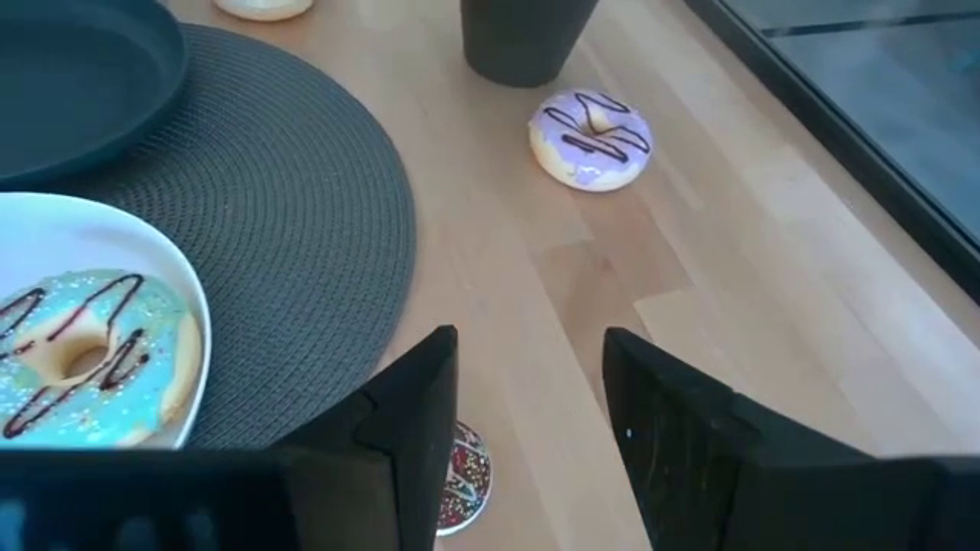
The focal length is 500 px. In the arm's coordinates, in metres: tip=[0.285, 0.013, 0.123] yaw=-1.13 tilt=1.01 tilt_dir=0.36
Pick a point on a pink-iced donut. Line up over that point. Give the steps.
Pink-iced donut: pixel (590, 136)
Going straight down, the gripper lands at: (479, 493)
Error right in the image: about 0.066 m
Error up in the image: about 0.214 m
Image right, in the arm's axes = (cos(yaw), sin(yaw)) = (cos(-1.13), sin(-1.13)) = (0.427, -0.904)
Image up, in the arm's axes = (-sin(yaw), cos(yaw)) = (0.904, 0.427)
Move = error right * image right + error up * image up = 0.066 * (0.427, -0.904) + 0.214 * (0.904, 0.427) = (0.222, 0.032) m
Goal = tip + move = (0.285, 0.013) + (0.222, 0.032) = (0.507, 0.045) m
Length of the move = sqrt(0.222^2 + 0.032^2) = 0.224 m
Lined up already (within 0.02 m)? 0.224 >= 0.02, so no
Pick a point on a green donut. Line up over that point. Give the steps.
Green donut: pixel (84, 355)
Going straight down, the gripper lands at: (479, 493)
Error right in the image: about -0.172 m
Error up in the image: about 0.047 m
Image right, in the arm's axes = (cos(yaw), sin(yaw)) = (cos(-1.13), sin(-1.13)) = (0.427, -0.904)
Image up, in the arm's axes = (-sin(yaw), cos(yaw)) = (0.904, 0.427)
Move = error right * image right + error up * image up = -0.172 * (0.427, -0.904) + 0.047 * (0.904, 0.427) = (-0.031, 0.176) m
Goal = tip + move = (0.285, 0.013) + (-0.031, 0.176) = (0.254, 0.189) m
Length of the move = sqrt((-0.031)^2 + 0.176^2) = 0.179 m
Lined up already (within 0.02 m)? 0.179 >= 0.02, so no
